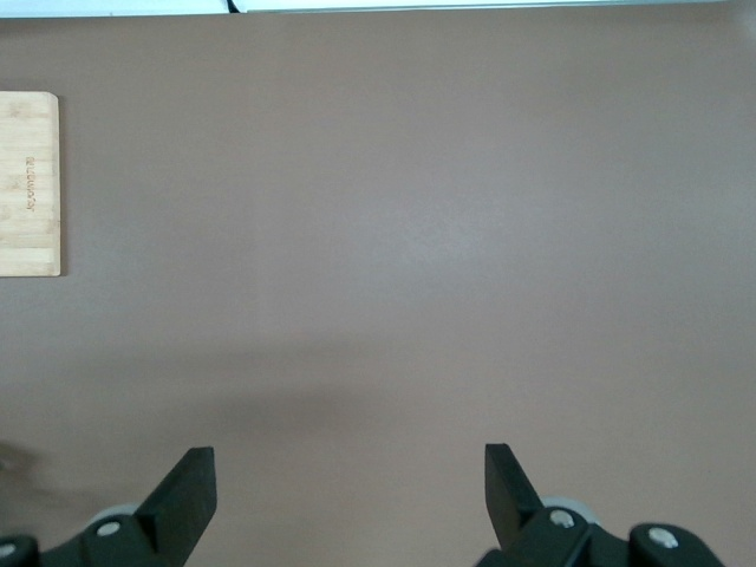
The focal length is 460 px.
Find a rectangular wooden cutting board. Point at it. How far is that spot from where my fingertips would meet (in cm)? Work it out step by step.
Where the fingertips would meet: pixel (350, 451), depth ≈ 16.4 cm
Rectangular wooden cutting board: pixel (30, 170), depth ≈ 58.6 cm
Ahead = object depth − fingertip depth = 58.6 − 16.4 = 42.2 cm
Right of the fingertips ≈ -44.3 cm
Down from the fingertips ≈ -20.8 cm
Straight-line distance = √(ahead² + right² + down²) = √(42.2² + (-44.3)² + (-20.8)²) = 64.6 cm
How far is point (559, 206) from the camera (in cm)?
62.3
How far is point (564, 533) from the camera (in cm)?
9.9
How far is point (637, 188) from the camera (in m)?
0.62
